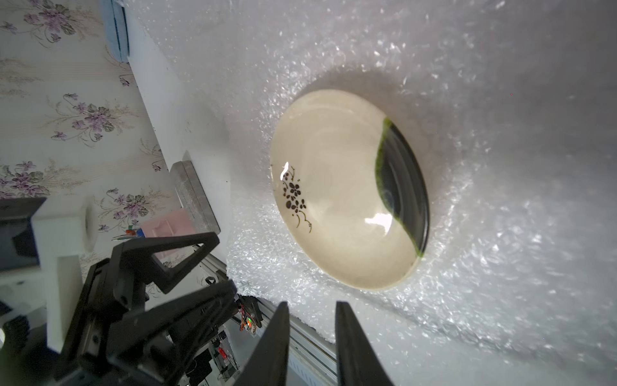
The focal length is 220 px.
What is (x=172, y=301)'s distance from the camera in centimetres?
15.9

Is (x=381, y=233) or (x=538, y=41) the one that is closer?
(x=538, y=41)

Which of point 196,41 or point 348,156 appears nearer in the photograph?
point 348,156

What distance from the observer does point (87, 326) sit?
0.149 meters

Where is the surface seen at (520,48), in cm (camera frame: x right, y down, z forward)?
(9.0, -5.7, 9.2)

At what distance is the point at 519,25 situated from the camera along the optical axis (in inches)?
3.55

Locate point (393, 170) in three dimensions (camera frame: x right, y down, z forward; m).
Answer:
(0.054, -0.013, 0.138)

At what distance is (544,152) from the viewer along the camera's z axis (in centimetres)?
9.7

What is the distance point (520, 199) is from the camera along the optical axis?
4.22 inches

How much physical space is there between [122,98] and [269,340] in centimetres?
77.6

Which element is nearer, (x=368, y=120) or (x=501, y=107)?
(x=501, y=107)

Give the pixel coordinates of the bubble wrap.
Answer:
(483, 100)

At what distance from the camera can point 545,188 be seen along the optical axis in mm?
100

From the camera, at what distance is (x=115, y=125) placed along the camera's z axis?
58.9 cm

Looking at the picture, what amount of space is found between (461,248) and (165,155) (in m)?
0.669

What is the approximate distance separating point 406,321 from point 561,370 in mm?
85

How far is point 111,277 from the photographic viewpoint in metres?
0.173

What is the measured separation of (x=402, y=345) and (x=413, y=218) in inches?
5.10
